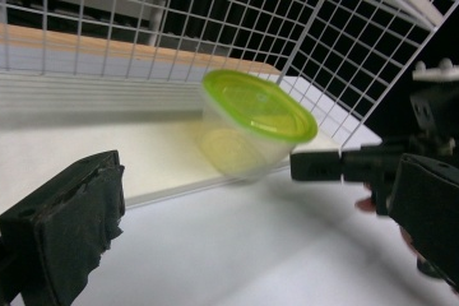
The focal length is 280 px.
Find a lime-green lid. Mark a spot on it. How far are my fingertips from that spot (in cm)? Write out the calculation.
Where the fingertips would meet: at (254, 171), depth ~ 11.4 cm
Lime-green lid: at (250, 98), depth ~ 26.7 cm
Forward = object depth - fingertip depth = 26.7 - 11.4 = 15.3 cm
Right of the fingertips ~ 0.9 cm
Down from the fingertips ~ -6.0 cm
Distance = sqrt(forward**2 + right**2 + down**2) = sqrt(15.3**2 + 0.9**2 + (-6.0)**2) = 16.5 cm
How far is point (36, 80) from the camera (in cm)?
23.7
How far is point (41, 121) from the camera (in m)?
0.205
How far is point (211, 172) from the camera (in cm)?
24.2
